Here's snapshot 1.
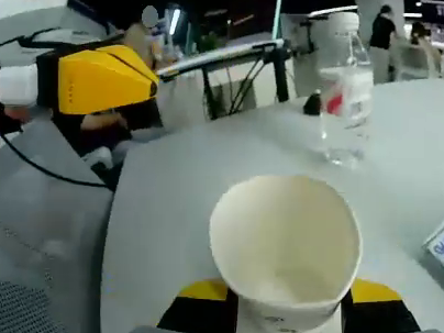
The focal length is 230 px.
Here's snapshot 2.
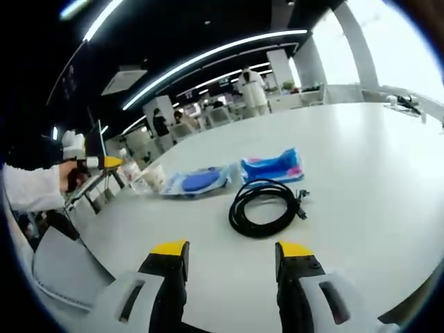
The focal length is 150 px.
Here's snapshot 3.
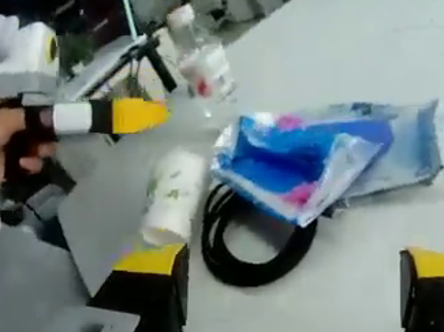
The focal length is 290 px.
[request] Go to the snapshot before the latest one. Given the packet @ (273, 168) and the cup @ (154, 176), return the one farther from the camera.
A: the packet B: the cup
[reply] B
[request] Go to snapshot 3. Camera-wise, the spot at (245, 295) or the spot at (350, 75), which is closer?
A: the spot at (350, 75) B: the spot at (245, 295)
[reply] B
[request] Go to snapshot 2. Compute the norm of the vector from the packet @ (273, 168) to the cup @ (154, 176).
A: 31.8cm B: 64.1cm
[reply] A
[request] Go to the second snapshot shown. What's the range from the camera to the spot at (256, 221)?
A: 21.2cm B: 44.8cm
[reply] A
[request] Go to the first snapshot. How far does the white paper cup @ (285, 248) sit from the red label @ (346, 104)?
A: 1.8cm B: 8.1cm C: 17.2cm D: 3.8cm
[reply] C
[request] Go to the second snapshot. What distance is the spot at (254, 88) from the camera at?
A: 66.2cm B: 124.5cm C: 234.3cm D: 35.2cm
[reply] C
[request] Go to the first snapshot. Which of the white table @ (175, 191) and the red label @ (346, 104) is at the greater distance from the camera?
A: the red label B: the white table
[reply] B
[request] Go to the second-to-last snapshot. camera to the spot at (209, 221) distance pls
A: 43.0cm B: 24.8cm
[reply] B
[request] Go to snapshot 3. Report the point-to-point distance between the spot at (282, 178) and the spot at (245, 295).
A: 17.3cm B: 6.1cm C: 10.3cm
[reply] C
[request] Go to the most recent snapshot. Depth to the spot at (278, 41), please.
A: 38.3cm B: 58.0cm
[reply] B
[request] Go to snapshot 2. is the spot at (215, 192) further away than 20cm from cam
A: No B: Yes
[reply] B
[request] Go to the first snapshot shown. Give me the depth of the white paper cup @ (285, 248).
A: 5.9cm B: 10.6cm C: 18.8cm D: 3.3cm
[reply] B
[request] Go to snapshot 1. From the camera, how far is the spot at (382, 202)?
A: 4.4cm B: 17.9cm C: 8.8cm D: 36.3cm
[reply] B
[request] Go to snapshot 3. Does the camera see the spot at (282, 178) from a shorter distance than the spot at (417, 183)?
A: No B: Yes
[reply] A
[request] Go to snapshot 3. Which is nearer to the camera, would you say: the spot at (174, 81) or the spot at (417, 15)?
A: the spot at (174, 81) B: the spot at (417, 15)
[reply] B
